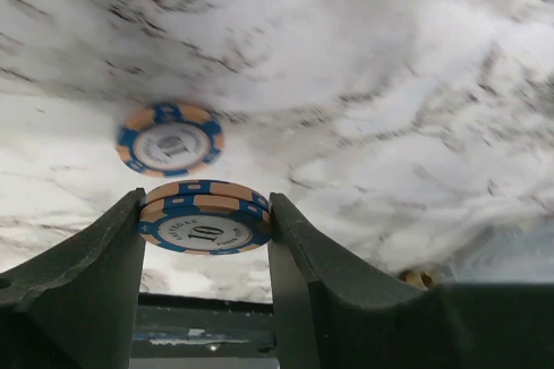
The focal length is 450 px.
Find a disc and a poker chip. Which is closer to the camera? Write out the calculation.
Disc: at (215, 187), depth ≈ 12.3 cm
Poker chip: at (168, 140), depth ≈ 16.8 cm
Depths: 12.3 < 16.8
Answer: disc
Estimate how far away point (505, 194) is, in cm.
27.1
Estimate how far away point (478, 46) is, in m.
0.160
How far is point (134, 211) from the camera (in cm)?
12.5
